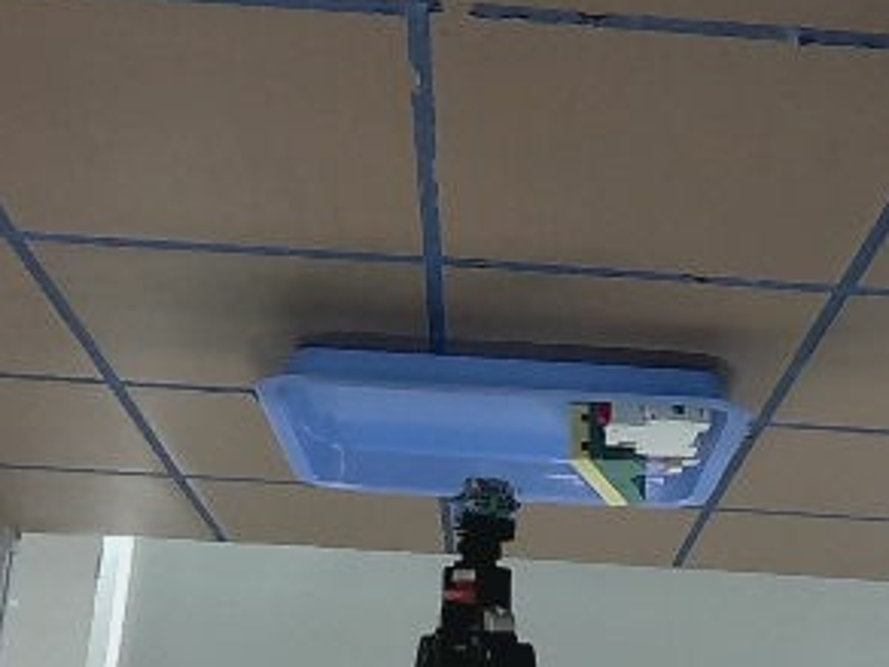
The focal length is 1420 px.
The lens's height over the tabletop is 35 cm.
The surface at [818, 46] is 0 cm above the tabletop.
